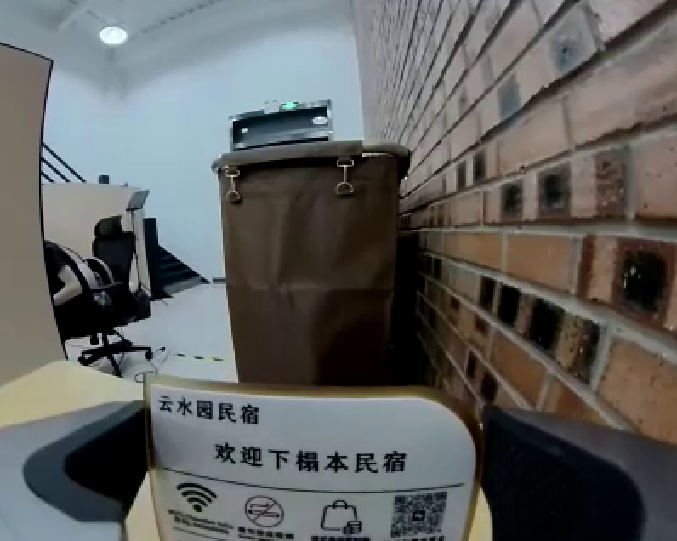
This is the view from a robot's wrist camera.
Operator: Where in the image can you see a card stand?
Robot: 308,509
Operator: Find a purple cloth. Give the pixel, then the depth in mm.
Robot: I can't spot any purple cloth.
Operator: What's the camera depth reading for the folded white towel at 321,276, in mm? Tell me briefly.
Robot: I don't see the folded white towel anywhere in the frame.
